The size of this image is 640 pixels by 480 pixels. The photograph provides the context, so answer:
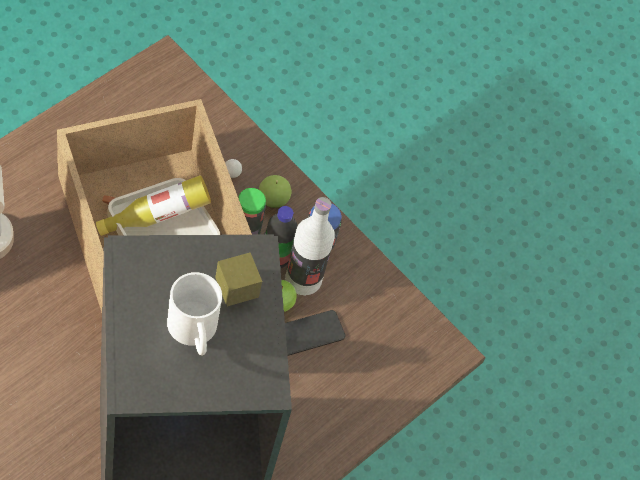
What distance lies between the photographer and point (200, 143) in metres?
3.17

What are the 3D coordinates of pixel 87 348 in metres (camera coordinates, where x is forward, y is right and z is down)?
(3.012, -0.456, 0.213)

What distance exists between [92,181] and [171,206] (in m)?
0.23

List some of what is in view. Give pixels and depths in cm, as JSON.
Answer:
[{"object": "mug", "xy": [194, 310], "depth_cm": 236.1}]

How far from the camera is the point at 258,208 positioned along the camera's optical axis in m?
3.05

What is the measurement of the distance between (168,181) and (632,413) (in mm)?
1600

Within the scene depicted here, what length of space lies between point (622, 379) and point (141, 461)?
194.9 cm

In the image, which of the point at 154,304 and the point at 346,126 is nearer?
the point at 154,304

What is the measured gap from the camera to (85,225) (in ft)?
9.78

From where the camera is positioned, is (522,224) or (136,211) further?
(522,224)

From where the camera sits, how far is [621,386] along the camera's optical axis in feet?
13.62

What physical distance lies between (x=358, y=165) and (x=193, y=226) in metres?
1.31

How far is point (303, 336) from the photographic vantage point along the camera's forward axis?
3079 millimetres

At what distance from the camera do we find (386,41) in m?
4.62

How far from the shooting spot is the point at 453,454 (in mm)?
3986

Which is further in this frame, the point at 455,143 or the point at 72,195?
the point at 455,143

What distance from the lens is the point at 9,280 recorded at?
3.06 meters

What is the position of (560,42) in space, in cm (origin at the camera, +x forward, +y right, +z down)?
(471.2, 73.8, -60.6)
